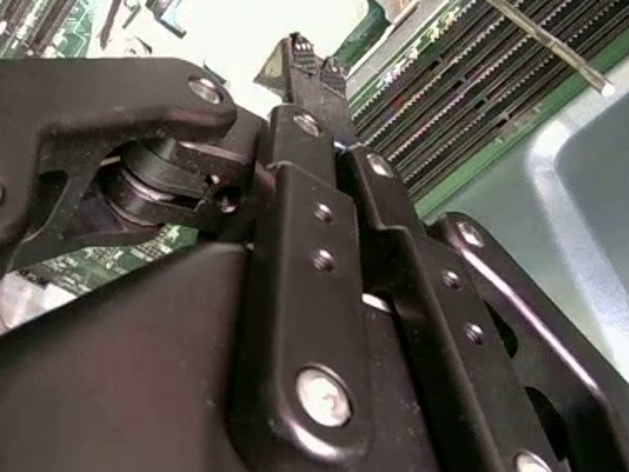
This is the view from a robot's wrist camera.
Input: Determine whether pixel <518, 304> or pixel <216, 279> is closer to the camera.
Output: pixel <216, 279>
Input: Would you say pixel <466, 97> is behind pixel <326, 361>, depth-wise, from the camera's view? Write 1 for yes and 0 for no.
Output: 1
Input: How much distance separates the camera from pixel <201, 282>?
Output: 8.4 cm
